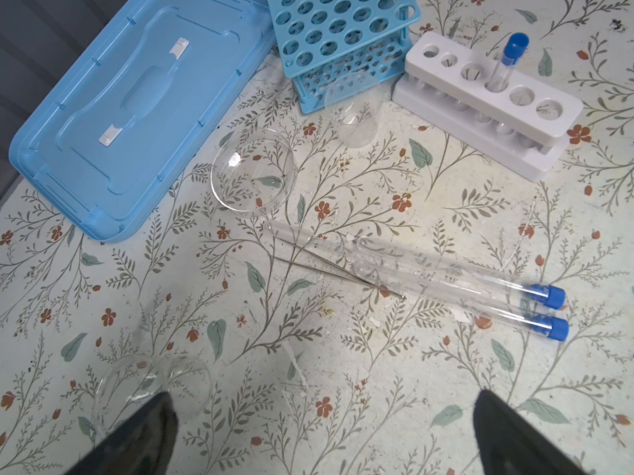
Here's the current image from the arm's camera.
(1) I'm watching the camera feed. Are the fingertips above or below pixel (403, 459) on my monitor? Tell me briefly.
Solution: The fingertips appear above pixel (403, 459) in the shot.
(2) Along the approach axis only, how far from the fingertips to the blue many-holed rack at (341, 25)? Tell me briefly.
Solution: 0.278 m ahead.
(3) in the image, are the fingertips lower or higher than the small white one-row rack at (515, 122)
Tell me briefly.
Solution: In the image, the fingertips appear lower than the small white one-row rack at (515, 122).
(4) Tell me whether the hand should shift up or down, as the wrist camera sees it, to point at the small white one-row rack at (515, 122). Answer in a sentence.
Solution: Move up in the image.
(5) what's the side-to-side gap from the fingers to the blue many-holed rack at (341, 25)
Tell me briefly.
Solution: 0.022 m to the right, approximately.
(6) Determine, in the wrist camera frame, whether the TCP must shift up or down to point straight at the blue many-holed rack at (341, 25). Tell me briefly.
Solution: Needs to go up.
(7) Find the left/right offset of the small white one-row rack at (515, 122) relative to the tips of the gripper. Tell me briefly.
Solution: 0.154 m to the right or so.
